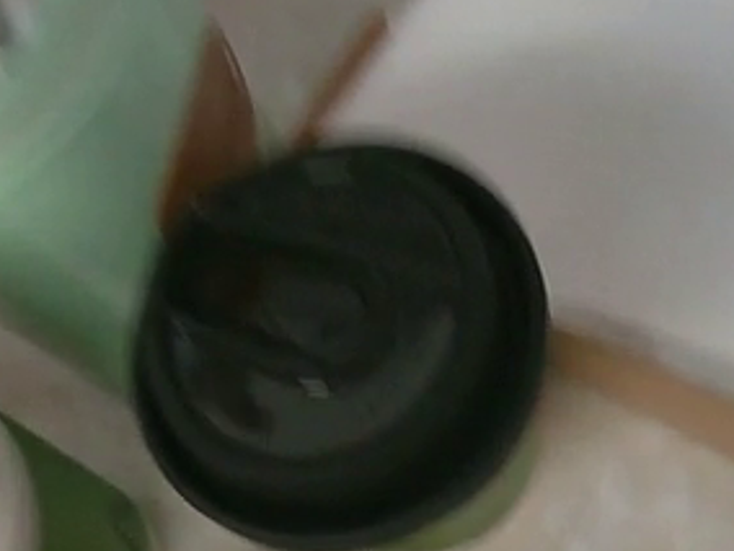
Is the spot at 182,487 at less than 10 cm from the camera?
a) No
b) Yes
=> a
Is it the case that the spot at 148,360 is closer to the camera than the spot at 727,322?
a) No
b) Yes
=> b
is the black lid near 342,347 closer than 10 cm to the camera
a) No
b) Yes
=> a
How far do you reckon the black lid near 342,347 is from the spot at 350,60?
a) 14.0 cm
b) 39.1 cm
c) 23.4 cm
=> a
please estimate depth for the spot at 727,469
a) 50.0 cm
b) 28.2 cm
c) 15.9 cm
=> b
Need the farther of the spot at 34,249 and the spot at 350,60 from the camera.
a) the spot at 34,249
b) the spot at 350,60
=> b
